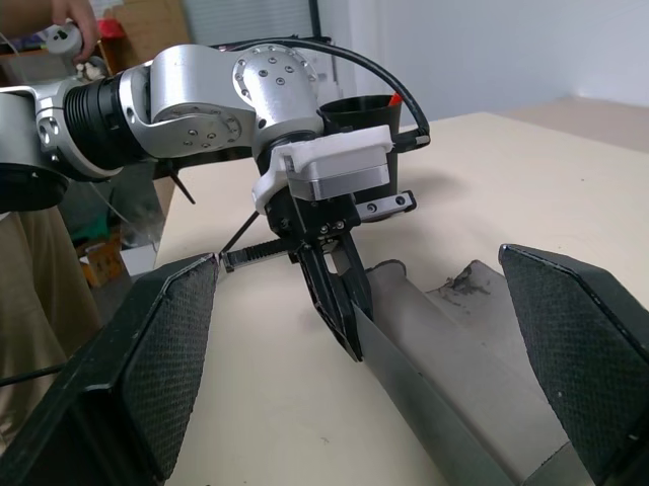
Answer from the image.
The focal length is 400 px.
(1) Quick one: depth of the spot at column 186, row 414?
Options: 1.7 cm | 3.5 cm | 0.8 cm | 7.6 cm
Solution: 7.6 cm
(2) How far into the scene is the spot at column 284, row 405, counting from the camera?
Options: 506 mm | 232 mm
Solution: 232 mm
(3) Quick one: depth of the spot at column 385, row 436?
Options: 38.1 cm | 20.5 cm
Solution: 20.5 cm
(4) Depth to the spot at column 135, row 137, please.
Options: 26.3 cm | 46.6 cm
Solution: 26.3 cm
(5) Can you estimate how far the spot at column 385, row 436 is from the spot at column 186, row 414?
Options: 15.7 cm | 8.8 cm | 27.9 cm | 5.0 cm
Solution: 15.7 cm
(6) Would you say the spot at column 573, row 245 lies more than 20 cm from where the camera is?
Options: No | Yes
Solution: Yes
